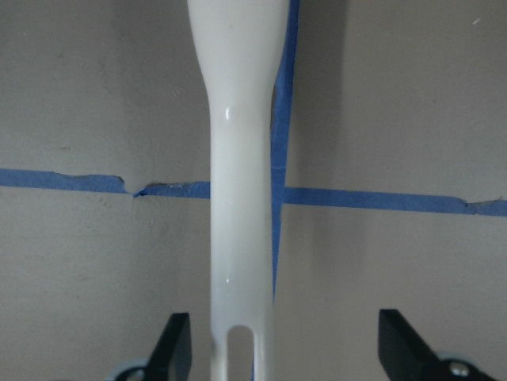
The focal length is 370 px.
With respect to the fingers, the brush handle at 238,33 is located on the left.
